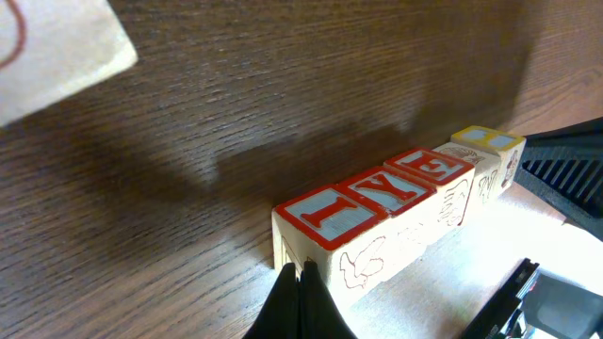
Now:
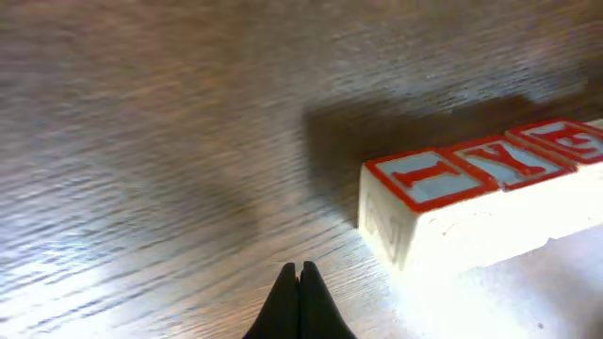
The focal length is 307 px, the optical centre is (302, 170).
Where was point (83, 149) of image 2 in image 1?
out of view
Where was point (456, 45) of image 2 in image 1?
[190, 150]
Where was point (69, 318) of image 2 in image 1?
out of view
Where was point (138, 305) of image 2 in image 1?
out of view
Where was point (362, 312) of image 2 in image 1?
out of view
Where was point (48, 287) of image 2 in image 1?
out of view
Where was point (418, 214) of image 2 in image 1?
moved
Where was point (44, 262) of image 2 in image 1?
out of view
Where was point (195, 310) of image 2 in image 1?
out of view
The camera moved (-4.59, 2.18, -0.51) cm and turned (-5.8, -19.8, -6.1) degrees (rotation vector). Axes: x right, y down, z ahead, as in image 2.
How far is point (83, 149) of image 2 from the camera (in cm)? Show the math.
In image 1: out of view, so can't triangulate
Depth ≈ 7.3 cm
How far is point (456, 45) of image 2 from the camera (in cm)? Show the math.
In image 1: (190, 150)
Lens distortion: small
With the camera's turn undone = (190, 150) rotated by (5.8, 19.8, 6.1) degrees = (304, 115)
Disparity in x = 304 - 456 = -152 px
Pixels from centre = 304 - 302 = 2 px
Depth = (focal length × move right - pixels from centre × move ahead) / disparity = (307 × (-4.59) - 2 × (-0.51)) / (-152) = (-1409.13 - (-1.02)) / (-152) = -1408.11 / (-152) = 9.3 cm
